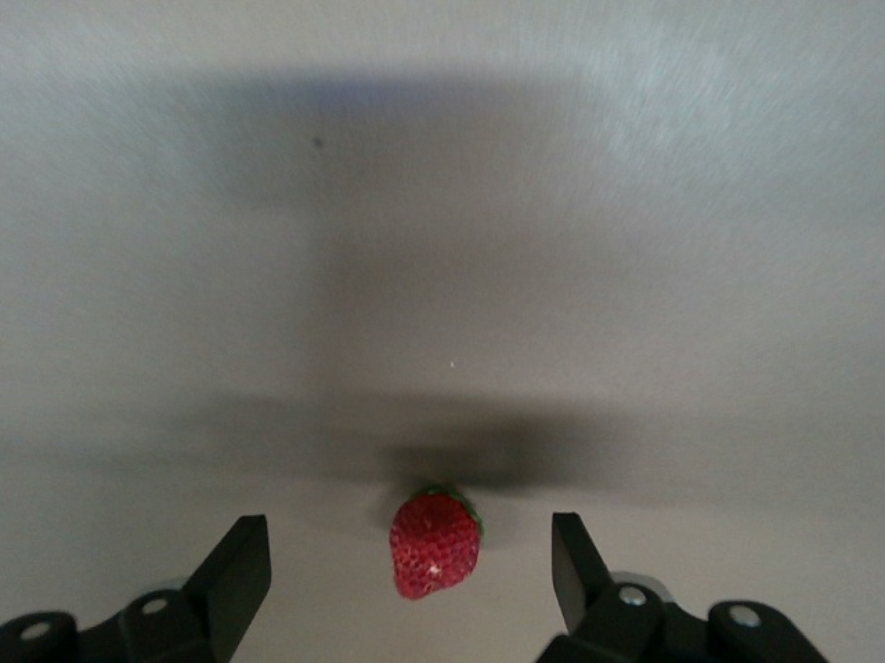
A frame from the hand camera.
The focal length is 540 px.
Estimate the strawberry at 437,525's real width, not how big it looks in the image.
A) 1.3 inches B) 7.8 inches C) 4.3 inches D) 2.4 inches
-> A
